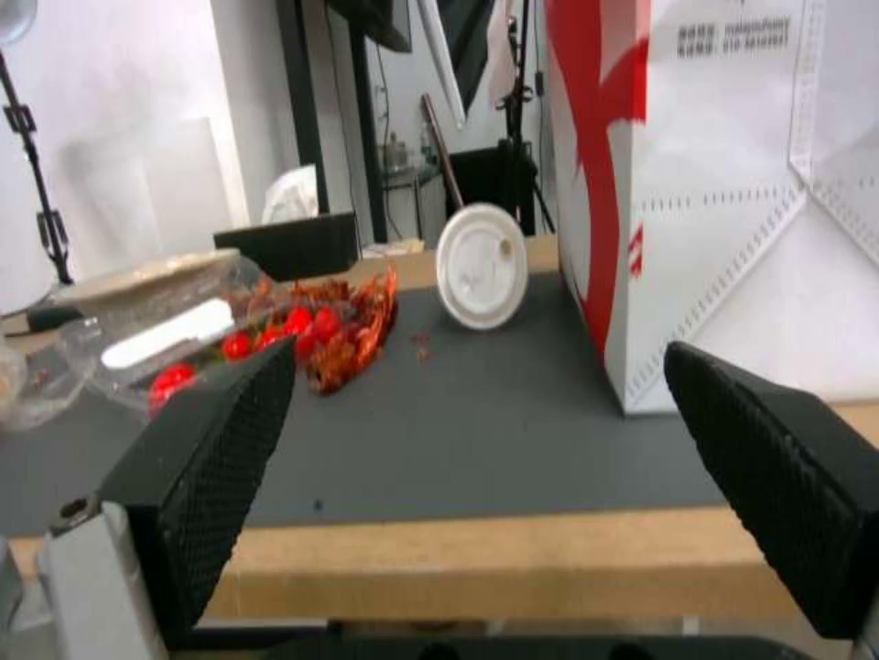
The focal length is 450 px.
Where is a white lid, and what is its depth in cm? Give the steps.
Pixel: (481, 253)
Opposite edges: (437, 269), (527, 264)
Size in pixels = √((527 − 437)² + (269 − 264)²) = 90 px
Actual size ≈ 8.5 cm
Distance from the camera = focal length × actual size ÷ size in pixels = 450 × 8.5 ÷ 90 = 42.5 cm
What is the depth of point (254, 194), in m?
0.894
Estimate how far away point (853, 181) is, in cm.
23.7
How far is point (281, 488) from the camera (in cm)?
26.6
